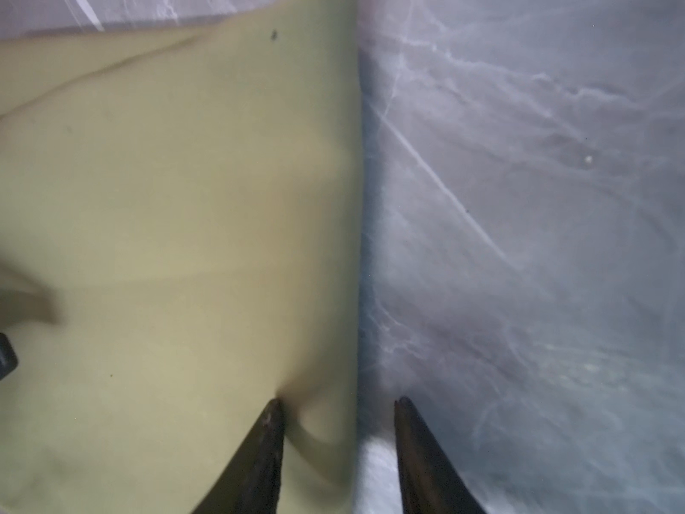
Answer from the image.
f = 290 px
which is nearer, the surface at (10, 408) or the surface at (230, 324)
Use a full sentence.
Out of the surface at (10, 408) and the surface at (230, 324), closest to the camera is the surface at (230, 324).
Would you say the surface at (679, 133) lies more than 40 millimetres from where the camera is? Return a boolean.
true
What distance separates the surface at (84, 205) from the camera in millimetres? Use a full sentence.
The surface at (84, 205) lies at roughly 102 millimetres from the camera.
